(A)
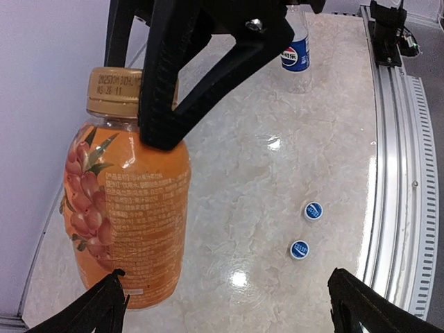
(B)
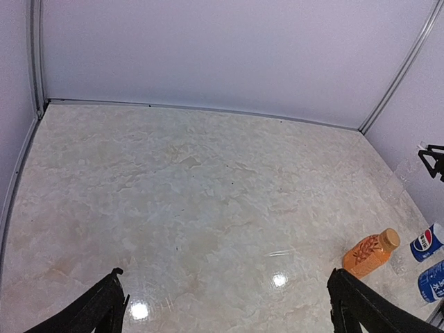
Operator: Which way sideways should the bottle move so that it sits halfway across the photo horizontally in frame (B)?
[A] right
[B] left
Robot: B
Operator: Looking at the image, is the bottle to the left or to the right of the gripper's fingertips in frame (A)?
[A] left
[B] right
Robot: A
